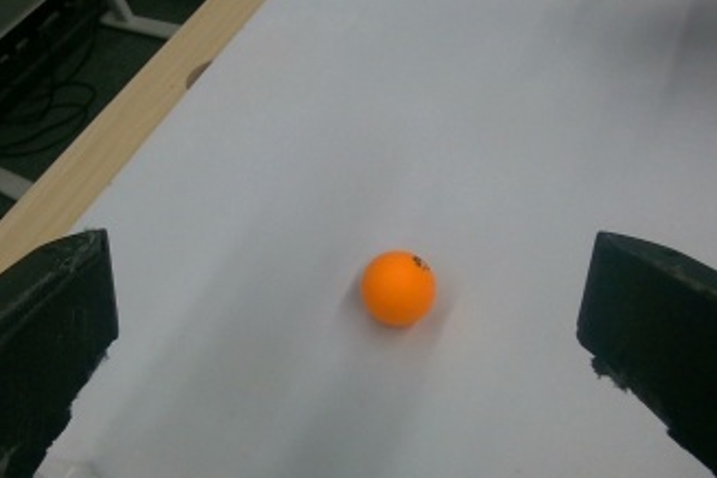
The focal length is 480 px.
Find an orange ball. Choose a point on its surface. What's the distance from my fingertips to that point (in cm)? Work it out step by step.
Where the fingertips would meet: at (345, 246), depth ≈ 11.4 cm
Orange ball: at (400, 286), depth ≈ 24.8 cm
Forward = object depth - fingertip depth = 24.8 - 11.4 = 13.4 cm
Right of the fingertips ≈ 4.0 cm
Down from the fingertips ≈ 3.0 cm
Total distance = √(forward² + right² + down²) = √(13.4² + 4.0² + 3.0²) = 14.3 cm
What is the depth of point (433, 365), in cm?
26.0
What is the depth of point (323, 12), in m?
0.46
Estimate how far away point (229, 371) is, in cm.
28.2
